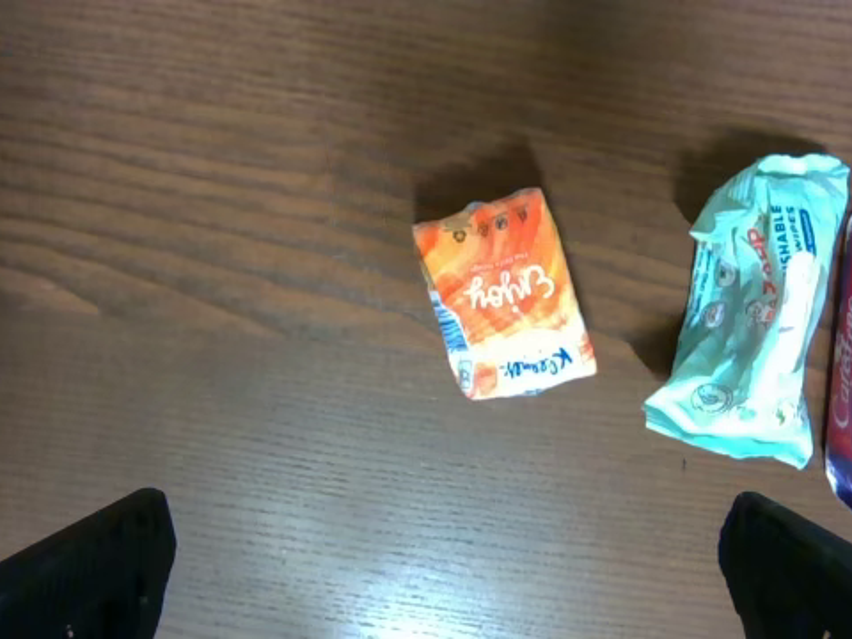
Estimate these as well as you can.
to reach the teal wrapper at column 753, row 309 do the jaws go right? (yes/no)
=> yes
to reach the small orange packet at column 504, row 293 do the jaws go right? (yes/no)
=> yes
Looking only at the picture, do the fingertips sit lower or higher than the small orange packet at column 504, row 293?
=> lower
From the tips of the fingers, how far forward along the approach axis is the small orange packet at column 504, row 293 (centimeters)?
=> 11.9 cm
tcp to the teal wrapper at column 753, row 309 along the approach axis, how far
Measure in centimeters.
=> 11.8 cm
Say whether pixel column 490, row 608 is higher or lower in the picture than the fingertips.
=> lower
